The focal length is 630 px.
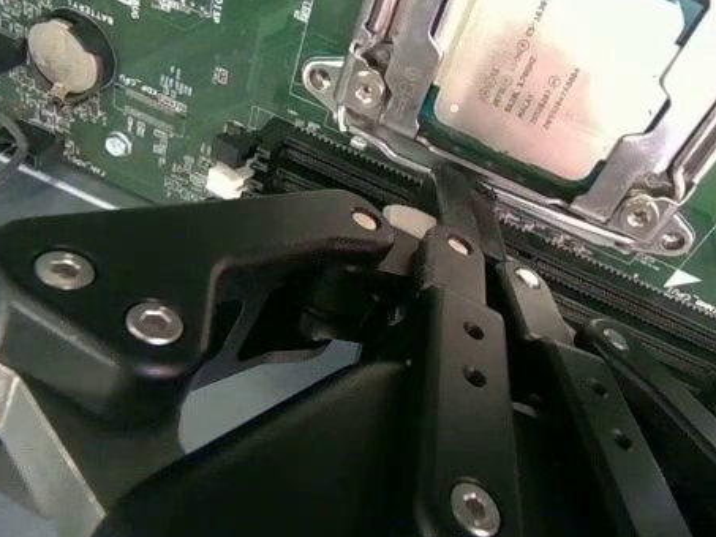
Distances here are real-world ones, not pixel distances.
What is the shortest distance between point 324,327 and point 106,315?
4.7 centimetres

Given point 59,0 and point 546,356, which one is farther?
point 59,0

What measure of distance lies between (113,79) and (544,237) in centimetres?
12.5

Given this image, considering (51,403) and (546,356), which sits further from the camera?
(546,356)

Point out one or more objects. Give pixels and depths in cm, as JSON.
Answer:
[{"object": "green motherboard", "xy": [193, 0], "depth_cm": 15.2}]

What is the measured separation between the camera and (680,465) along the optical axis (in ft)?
0.328

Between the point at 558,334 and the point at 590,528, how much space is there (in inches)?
1.67

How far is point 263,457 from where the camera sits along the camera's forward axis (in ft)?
0.231

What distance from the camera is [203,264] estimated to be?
0.285 feet

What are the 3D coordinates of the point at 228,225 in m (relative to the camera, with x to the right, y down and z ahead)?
(-0.019, -0.007, 0.096)

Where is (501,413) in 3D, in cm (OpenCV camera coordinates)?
(1.9, 1.9, 8.1)

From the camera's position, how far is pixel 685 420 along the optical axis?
10.3 centimetres

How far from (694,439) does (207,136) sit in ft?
0.457

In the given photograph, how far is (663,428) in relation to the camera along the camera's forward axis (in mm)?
103

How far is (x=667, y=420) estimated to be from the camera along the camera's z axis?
10.3 cm

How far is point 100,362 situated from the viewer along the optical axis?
2.74 inches

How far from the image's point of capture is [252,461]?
6.9cm

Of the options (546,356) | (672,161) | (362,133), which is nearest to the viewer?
(546,356)
